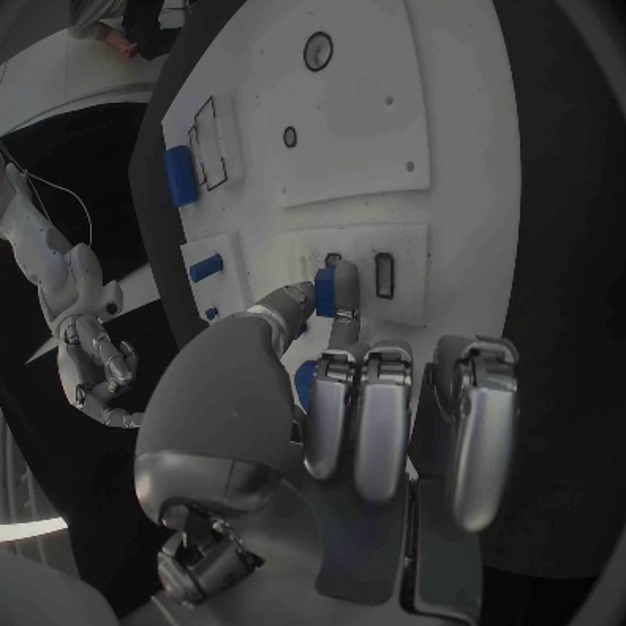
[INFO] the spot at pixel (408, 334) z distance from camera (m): 0.14
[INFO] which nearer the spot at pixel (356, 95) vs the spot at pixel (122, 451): spot at pixel (356, 95)
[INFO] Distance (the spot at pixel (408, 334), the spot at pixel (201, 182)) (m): 0.23
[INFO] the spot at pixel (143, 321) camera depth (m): 1.20
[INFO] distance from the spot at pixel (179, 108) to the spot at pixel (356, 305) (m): 0.29
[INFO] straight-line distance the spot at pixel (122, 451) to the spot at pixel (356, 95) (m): 1.56
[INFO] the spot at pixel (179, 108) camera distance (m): 0.19
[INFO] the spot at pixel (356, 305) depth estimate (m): 0.13
